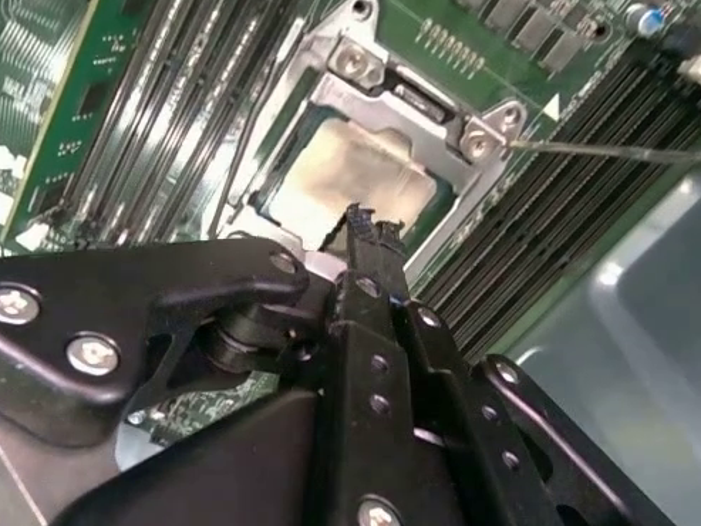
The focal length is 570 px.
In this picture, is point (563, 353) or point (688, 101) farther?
point (563, 353)

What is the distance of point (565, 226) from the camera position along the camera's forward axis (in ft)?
0.644

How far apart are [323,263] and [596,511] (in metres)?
0.075

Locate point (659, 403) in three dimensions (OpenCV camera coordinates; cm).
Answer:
(8.8, 4.0, 16.3)

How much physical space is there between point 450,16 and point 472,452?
12.5 centimetres

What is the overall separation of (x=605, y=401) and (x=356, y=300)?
0.343ft

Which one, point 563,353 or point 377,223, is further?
point 563,353

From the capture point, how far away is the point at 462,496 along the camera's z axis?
0.267ft

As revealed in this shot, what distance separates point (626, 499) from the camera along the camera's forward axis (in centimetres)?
9.5

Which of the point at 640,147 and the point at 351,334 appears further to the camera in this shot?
the point at 640,147

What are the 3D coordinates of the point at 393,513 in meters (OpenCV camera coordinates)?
(0.005, 0.029, 0.064)

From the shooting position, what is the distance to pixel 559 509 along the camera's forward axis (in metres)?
0.101

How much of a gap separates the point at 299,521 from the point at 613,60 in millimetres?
162

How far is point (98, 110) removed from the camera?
15.8 centimetres

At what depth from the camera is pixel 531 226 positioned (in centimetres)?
19.6

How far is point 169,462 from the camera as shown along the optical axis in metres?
0.064

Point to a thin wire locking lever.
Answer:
[624,152]

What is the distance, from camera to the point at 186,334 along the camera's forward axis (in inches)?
3.71
